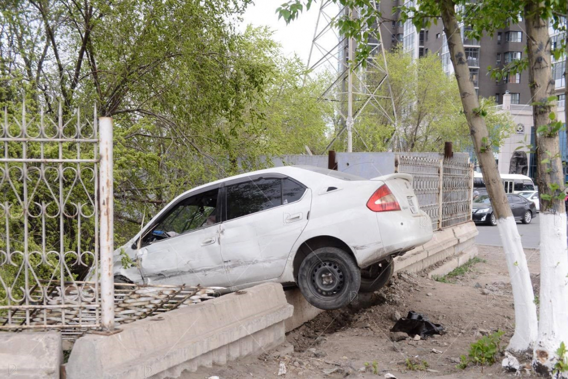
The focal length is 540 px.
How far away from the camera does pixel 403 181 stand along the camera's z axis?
6.90m

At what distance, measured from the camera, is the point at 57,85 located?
8.66m

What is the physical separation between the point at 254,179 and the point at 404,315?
2.83 meters

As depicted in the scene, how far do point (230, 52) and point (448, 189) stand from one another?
20.9 feet

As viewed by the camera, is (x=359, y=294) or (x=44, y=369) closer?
(x=44, y=369)

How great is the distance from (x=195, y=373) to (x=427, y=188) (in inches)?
327

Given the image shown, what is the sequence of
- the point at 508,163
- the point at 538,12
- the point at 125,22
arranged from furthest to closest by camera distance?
the point at 508,163 > the point at 125,22 > the point at 538,12

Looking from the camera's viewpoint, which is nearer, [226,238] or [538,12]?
[538,12]

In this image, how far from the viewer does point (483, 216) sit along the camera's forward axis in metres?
26.0

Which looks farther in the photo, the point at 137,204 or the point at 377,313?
the point at 137,204

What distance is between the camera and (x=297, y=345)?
6652 mm

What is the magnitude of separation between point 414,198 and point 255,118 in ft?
43.1

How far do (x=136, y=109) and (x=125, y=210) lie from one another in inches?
69.5

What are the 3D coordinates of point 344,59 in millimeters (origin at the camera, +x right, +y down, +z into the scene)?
(4102, -8848, 36625)

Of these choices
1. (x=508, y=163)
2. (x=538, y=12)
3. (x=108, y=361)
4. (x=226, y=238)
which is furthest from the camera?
(x=508, y=163)

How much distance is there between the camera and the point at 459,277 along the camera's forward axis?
1174 cm

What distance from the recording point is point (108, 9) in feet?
27.5

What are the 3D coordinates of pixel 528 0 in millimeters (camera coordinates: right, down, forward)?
(2213, -1706, 4867)

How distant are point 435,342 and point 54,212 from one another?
4926 mm

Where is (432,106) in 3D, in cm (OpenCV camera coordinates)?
(1067, -599, 3875)

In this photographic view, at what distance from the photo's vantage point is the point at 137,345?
164 inches

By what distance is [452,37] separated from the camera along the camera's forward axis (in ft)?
17.8

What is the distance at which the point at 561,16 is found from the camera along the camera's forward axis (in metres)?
5.39
